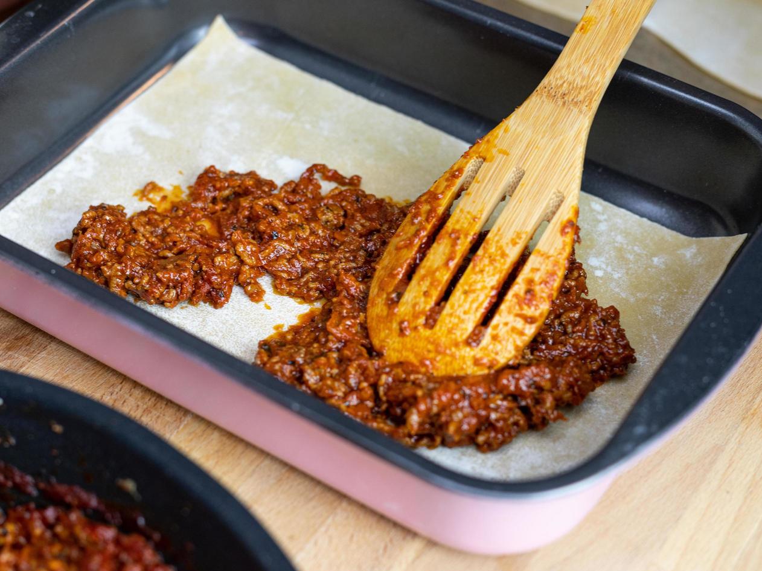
Say the depth of the lasagna noodle at x=392, y=163.
50.5 cm.
Is the point at x=538, y=423 out past 20 cm from the camera? Answer yes or no.
Yes.
Tell me the distance between the camera and the point at x=718, y=136.
47.6 cm.
